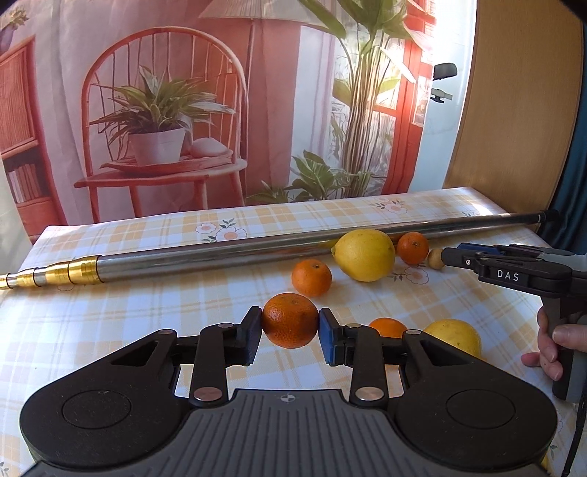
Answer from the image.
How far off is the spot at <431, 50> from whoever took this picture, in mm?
529 mm
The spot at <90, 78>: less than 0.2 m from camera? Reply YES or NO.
NO
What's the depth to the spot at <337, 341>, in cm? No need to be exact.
11 cm
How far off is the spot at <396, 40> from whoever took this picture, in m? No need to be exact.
0.51 m
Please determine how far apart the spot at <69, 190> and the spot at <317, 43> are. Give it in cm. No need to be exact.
72 cm
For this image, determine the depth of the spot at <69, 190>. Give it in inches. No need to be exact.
22 in
